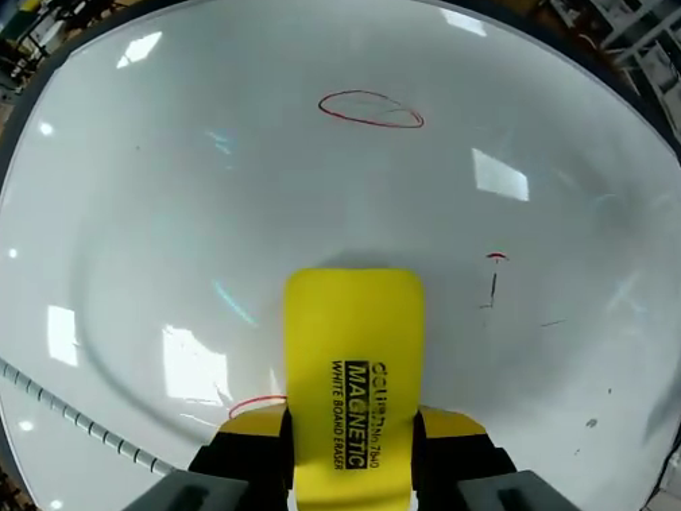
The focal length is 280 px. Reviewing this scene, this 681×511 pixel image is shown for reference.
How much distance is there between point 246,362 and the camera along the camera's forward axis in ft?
0.38

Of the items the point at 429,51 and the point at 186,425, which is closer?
the point at 186,425

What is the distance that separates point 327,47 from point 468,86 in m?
0.09

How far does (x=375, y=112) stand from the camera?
0.14 meters

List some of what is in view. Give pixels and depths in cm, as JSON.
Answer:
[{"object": "yellow rectangular eraser", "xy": [355, 345], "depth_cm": 8.5}]

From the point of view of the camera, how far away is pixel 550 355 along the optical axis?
12.1 cm

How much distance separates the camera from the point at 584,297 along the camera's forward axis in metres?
0.13

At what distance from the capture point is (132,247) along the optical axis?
122mm

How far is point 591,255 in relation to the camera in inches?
5.15

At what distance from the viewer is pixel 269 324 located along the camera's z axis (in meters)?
0.12

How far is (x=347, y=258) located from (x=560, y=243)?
0.13 m

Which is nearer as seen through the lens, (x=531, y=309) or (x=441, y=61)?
(x=531, y=309)

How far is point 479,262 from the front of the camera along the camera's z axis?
127mm

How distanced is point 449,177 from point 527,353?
10.2cm

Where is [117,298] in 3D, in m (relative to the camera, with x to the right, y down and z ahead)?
(-0.121, 0.019, 0.118)

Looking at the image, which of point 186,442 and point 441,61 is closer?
point 186,442

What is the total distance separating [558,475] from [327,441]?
18.3 cm

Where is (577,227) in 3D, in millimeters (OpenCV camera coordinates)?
(149, -23, 133)
